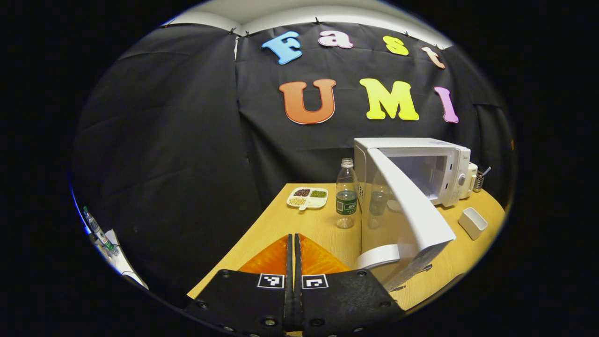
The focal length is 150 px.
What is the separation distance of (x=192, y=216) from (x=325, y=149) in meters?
0.77

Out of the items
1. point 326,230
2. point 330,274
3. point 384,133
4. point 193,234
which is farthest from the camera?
point 384,133

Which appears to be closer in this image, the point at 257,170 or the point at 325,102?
the point at 325,102

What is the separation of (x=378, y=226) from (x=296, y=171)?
632 millimetres

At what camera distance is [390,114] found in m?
0.66

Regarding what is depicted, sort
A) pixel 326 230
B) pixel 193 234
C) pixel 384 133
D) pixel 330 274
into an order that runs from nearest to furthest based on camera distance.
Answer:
pixel 330 274 → pixel 326 230 → pixel 193 234 → pixel 384 133

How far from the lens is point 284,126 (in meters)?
0.74

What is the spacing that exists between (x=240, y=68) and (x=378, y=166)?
36.82 inches

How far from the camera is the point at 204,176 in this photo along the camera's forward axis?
59.6 centimetres

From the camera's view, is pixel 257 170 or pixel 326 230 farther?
pixel 257 170

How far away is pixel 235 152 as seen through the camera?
28.01 inches

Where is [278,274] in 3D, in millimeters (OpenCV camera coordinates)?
(-12, 73, 72)

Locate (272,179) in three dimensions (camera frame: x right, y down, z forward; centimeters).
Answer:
(-14.2, 5.6, 83.3)

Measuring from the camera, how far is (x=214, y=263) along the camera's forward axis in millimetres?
608

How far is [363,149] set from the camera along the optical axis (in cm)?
37.8

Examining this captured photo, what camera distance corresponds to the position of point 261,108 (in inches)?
28.35

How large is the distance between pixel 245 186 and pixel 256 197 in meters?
0.11

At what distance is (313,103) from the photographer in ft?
2.32

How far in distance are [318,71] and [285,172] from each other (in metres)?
0.68

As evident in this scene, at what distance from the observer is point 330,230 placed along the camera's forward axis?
0.39 meters

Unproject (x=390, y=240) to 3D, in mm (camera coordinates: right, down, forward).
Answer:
(100, 85, 122)

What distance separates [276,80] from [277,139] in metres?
0.40

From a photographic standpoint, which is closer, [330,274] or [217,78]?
[330,274]
